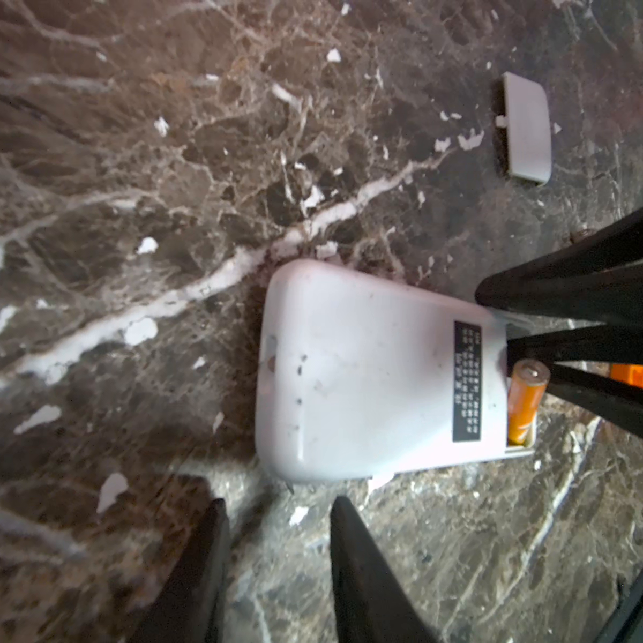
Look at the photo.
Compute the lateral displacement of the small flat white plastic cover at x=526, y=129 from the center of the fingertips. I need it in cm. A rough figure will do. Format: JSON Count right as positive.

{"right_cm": 13}

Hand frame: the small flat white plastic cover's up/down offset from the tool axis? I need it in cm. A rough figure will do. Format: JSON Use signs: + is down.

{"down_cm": -8}

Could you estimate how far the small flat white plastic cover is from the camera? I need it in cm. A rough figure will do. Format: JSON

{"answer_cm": 18}

